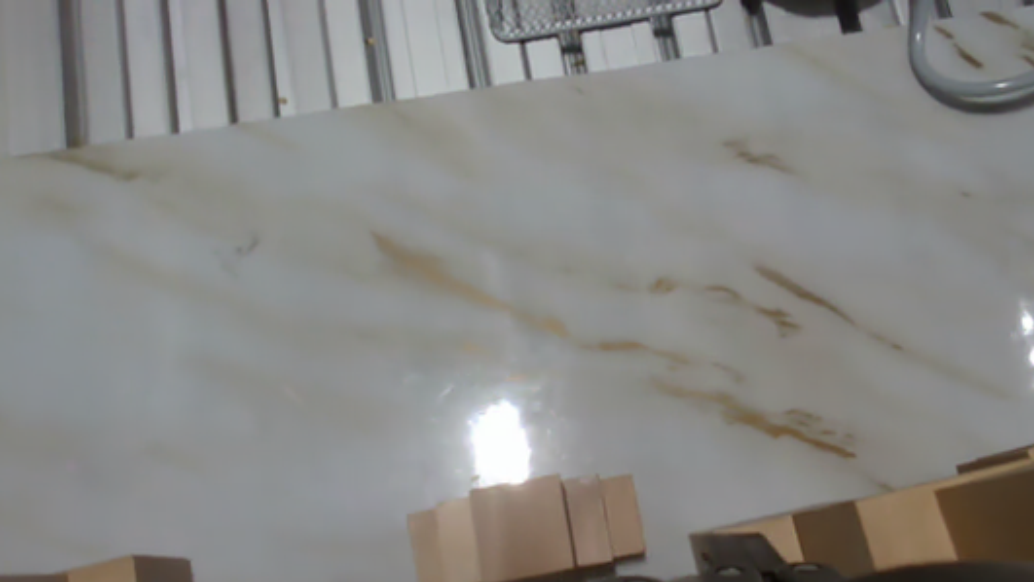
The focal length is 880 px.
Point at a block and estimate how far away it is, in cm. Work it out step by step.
Location: (518, 509)
Edge pixels: (478, 538), (568, 521)
Span in pixels = sqrt((568 - 478)^2 + (538 - 521)^2) = 92 px
Actual span ≈ 2.9 cm
Depth = focal length * actual span / span in pixels = 880 * 2.9 / 92 = 27.7 cm
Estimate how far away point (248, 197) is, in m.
0.39
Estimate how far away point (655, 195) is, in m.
0.40
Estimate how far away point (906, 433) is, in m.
0.38
